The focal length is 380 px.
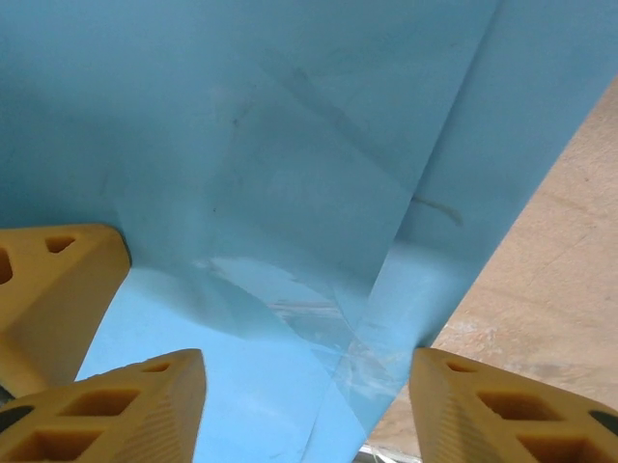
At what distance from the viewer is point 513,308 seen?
0.17 meters

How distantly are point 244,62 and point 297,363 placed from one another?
7.3 cm

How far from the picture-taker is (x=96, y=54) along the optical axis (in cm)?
6.5

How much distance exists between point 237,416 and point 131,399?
0.06m

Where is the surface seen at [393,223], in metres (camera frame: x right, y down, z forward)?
(0.016, -0.001, 0.072)

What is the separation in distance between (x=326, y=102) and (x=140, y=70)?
3.3 centimetres

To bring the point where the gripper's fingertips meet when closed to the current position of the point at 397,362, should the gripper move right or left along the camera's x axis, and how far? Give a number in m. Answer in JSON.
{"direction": "right", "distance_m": 0.022}

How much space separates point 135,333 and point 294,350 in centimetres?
4.7

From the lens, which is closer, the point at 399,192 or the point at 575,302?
the point at 399,192

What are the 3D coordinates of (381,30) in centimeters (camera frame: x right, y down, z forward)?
(1.1, -2.9, 5.4)

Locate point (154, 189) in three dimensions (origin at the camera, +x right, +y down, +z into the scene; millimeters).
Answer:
(-32, -8, 80)

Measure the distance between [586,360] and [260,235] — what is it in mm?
181

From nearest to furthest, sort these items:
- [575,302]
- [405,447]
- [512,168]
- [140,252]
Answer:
1. [512,168]
2. [140,252]
3. [575,302]
4. [405,447]

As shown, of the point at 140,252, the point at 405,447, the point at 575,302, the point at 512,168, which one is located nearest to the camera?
the point at 512,168

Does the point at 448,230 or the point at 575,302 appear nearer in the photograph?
the point at 448,230

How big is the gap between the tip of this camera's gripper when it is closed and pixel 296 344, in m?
0.006

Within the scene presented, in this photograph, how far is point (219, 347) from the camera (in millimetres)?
102

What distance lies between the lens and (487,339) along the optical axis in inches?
7.06

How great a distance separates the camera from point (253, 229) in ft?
0.26

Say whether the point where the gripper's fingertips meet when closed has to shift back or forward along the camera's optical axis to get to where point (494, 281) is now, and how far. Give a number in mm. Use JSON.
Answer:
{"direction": "forward", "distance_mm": 67}

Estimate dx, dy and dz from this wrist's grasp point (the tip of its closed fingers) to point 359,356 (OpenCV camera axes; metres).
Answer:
(0.013, -0.002, 0.001)

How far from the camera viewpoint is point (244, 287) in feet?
0.29

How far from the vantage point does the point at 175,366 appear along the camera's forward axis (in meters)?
0.08

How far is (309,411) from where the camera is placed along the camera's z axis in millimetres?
113

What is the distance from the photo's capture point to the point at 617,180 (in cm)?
12.9

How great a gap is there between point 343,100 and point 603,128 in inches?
4.21
